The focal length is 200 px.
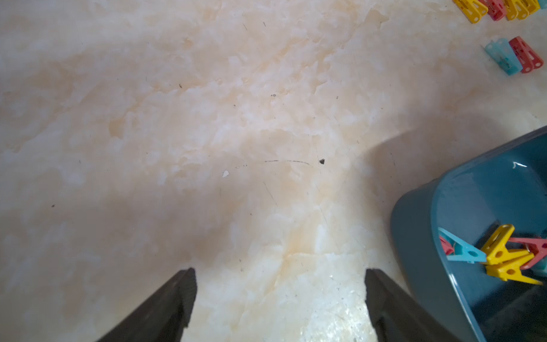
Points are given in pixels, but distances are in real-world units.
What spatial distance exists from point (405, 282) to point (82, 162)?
0.315 m

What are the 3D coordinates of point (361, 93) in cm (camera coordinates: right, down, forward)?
(10.6, -8.9, 23.8)

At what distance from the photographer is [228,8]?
23.7 centimetres

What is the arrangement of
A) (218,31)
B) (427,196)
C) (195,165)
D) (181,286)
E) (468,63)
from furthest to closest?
(468,63) > (218,31) > (195,165) > (427,196) > (181,286)

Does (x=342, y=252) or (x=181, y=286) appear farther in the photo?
(x=342, y=252)

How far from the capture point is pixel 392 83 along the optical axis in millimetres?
250

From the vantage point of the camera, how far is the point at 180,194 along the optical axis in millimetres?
181

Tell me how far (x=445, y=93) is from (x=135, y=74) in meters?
0.374

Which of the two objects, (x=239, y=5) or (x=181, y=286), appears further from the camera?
(x=239, y=5)

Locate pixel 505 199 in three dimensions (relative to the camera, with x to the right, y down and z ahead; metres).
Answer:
(0.274, 0.032, 0.231)

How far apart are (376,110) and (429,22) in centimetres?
18.5

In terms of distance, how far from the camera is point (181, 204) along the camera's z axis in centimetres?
17.9

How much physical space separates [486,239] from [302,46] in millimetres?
293

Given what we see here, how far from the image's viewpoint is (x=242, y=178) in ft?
0.632

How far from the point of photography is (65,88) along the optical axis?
0.187 meters

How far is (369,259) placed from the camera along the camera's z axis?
0.193 m

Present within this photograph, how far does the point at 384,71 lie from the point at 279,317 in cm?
28.5

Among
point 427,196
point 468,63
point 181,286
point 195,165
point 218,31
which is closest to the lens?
point 181,286

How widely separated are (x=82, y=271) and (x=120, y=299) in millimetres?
36

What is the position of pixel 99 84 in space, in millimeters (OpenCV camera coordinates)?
(-168, -78, 193)

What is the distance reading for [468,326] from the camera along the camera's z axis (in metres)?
0.132

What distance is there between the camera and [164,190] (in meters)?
0.180

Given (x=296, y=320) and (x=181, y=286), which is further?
(x=296, y=320)
